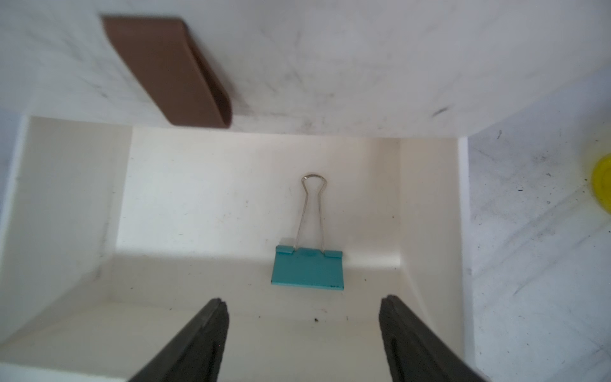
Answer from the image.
Q1. If a hook dragged the white plastic drawer @ x=83, y=198 horizontally until it reached the nearer side edge of the picture, would it move left or right? Answer in JSON.
A1. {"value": "left"}

Q2. Panning which way, right or left, would bring the white plastic drawer @ x=83, y=198 through the centre of the view before it exits? Answer in JSON.
A2. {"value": "left"}

